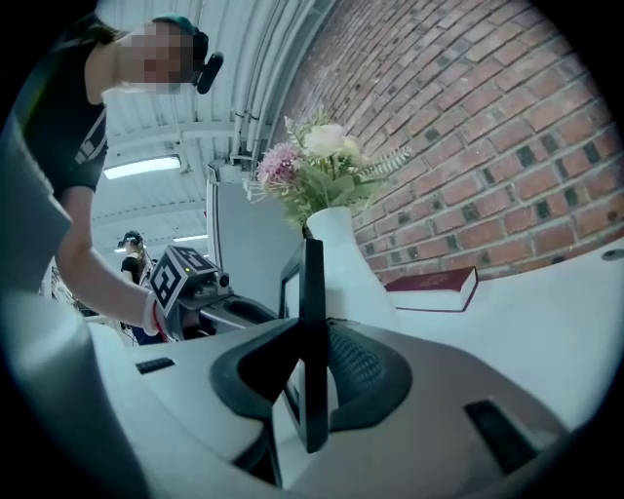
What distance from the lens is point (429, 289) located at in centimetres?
23.1

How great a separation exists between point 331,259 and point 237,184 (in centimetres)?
89.5

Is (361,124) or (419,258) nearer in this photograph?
(419,258)

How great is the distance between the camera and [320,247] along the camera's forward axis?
116mm

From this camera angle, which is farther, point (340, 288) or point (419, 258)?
point (419, 258)

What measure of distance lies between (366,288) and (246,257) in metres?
0.718

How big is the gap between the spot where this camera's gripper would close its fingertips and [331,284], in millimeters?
58

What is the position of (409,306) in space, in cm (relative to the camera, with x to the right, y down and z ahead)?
(21.4, 13.5, 26.7)

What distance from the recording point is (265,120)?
1457 mm

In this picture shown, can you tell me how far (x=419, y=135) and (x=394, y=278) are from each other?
0.466 metres

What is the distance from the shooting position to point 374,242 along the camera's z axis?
535 millimetres

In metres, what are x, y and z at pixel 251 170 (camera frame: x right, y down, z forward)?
(-0.916, -1.137, 2.030)

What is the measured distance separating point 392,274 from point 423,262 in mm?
124

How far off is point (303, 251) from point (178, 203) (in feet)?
13.346

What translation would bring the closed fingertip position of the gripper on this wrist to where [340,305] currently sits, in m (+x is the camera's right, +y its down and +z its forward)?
(0.038, 0.011, 0.037)

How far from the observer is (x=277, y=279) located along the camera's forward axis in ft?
2.569

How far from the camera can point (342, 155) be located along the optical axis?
13.3cm

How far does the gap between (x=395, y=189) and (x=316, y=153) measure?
415 mm

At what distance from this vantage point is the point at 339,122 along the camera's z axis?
581 millimetres

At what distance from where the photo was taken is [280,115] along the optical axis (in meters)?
1.247

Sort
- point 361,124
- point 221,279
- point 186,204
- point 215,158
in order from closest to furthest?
point 221,279
point 361,124
point 215,158
point 186,204

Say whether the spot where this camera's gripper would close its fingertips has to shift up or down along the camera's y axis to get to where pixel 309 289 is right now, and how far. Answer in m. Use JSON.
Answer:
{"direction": "up", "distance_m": 0.019}

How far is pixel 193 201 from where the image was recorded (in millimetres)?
2809

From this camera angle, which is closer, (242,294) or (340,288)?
(340,288)

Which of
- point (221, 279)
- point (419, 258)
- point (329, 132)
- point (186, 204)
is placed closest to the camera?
point (329, 132)

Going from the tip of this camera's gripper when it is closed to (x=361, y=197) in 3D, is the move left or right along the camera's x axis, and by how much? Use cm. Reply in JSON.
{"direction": "right", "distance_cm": 6.3}

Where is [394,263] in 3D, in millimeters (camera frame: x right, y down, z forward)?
(290, 68, 466)
